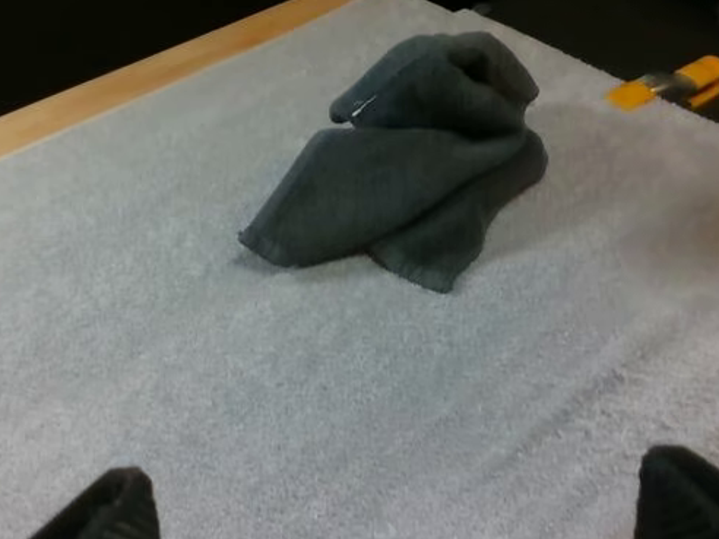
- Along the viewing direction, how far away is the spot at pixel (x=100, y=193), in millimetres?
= 652
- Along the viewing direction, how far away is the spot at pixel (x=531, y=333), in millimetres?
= 557
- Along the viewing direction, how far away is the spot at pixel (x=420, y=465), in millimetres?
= 482
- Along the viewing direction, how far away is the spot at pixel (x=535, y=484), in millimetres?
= 475
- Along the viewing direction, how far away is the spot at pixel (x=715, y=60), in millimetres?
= 846
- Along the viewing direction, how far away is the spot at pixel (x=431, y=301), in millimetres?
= 577
